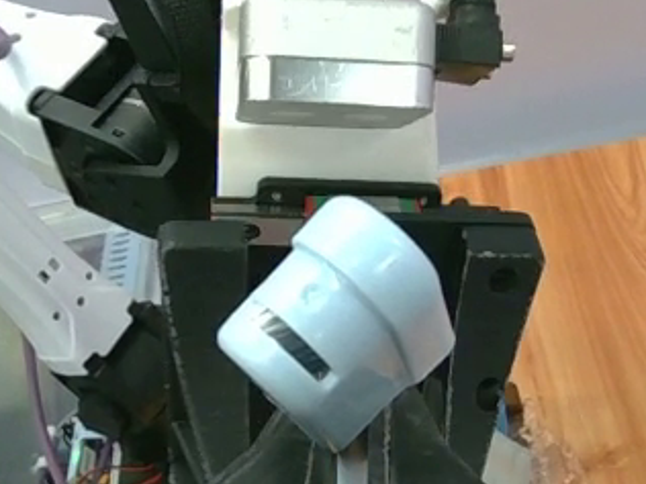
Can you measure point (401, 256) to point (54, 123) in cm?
~28 centimeters.
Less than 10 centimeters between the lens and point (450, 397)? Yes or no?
No.
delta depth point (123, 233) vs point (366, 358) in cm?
~80 centimeters.
